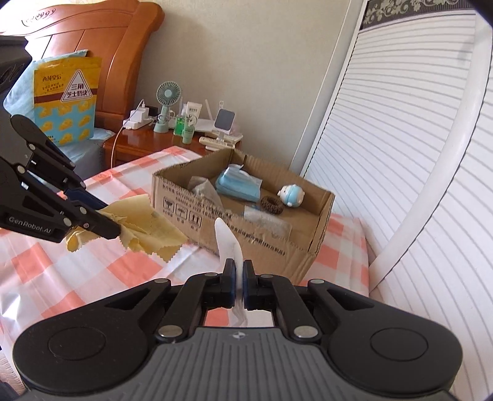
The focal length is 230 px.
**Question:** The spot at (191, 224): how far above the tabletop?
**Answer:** 32 millimeters

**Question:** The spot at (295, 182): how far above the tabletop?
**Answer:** 53 millimeters

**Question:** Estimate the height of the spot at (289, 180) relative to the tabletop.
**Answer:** 52 millimeters

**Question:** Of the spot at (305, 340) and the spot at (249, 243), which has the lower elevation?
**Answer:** the spot at (249, 243)

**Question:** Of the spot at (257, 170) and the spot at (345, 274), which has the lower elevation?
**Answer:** the spot at (345, 274)

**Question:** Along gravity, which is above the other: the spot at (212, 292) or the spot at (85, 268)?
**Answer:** the spot at (212, 292)

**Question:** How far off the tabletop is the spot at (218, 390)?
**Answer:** 192 millimeters

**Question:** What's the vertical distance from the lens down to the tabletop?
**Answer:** 240 millimeters

